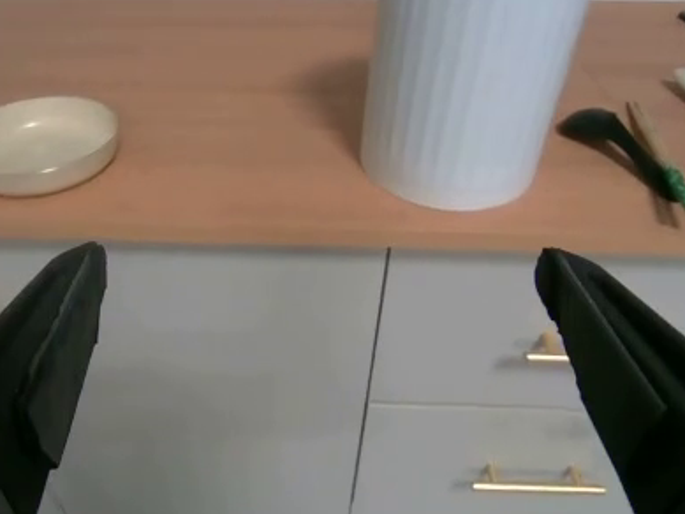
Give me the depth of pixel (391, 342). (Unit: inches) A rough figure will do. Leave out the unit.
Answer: 21
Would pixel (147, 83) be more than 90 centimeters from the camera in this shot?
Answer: no
